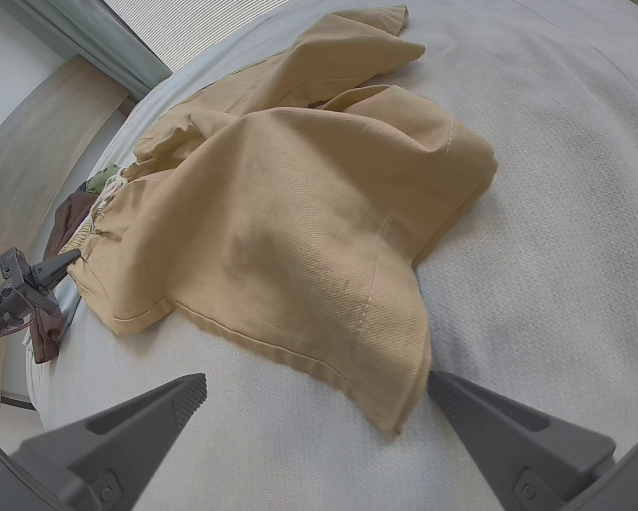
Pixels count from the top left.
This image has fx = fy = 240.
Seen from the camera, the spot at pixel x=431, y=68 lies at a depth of 142 mm.
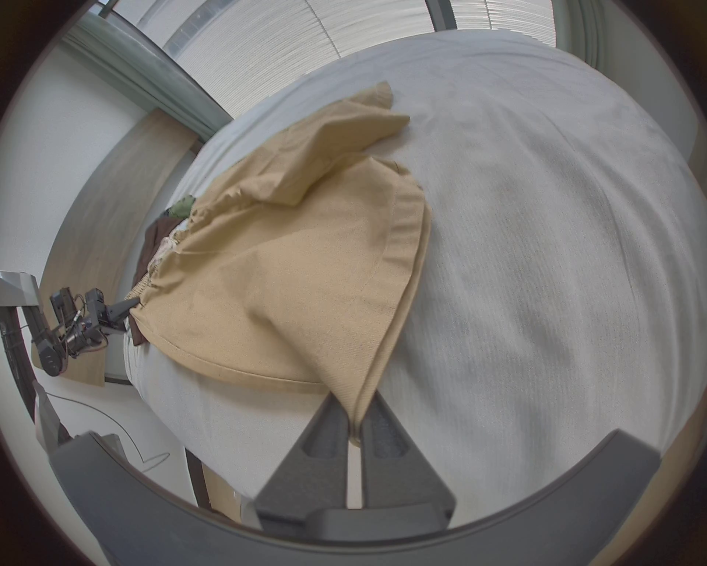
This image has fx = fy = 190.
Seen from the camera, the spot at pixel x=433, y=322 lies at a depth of 117 mm.
